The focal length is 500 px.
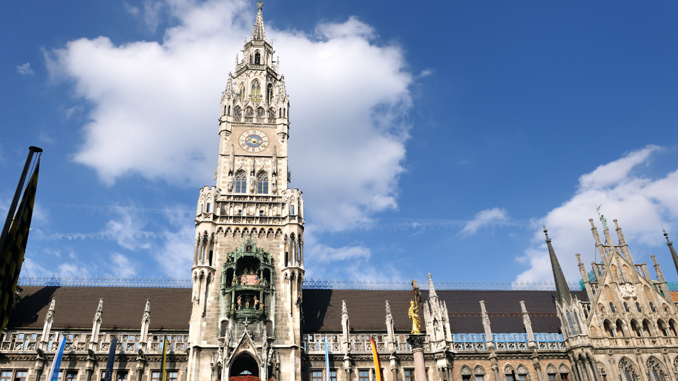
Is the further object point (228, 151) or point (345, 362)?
point (228, 151)

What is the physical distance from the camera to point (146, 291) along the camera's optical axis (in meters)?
45.1

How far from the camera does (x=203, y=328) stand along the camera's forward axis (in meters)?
37.2

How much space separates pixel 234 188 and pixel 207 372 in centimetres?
1604

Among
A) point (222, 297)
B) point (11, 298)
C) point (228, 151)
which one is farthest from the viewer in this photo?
point (228, 151)

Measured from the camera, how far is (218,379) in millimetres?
34644

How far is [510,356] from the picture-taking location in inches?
1663

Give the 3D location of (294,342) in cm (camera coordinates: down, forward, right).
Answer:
(1149, 3764, -334)

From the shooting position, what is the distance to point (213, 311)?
38.0 m

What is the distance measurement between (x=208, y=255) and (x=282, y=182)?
9688mm

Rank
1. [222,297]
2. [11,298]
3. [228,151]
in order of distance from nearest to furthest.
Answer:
[11,298], [222,297], [228,151]

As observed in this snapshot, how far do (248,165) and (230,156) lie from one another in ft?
6.04

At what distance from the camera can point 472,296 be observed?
4958cm

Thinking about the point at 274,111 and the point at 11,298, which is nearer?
the point at 11,298

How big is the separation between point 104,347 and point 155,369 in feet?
14.1

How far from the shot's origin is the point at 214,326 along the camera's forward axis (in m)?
37.5

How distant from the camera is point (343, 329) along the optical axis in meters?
40.5

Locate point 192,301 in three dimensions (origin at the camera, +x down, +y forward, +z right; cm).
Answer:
(859, 3846, -1133)

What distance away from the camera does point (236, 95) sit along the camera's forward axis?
2023 inches

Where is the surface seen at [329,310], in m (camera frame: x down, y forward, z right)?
(10.58, 44.27, -0.84)

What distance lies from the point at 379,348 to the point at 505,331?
38.9ft

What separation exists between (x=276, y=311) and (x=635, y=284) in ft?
105

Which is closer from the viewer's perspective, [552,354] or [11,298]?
[11,298]
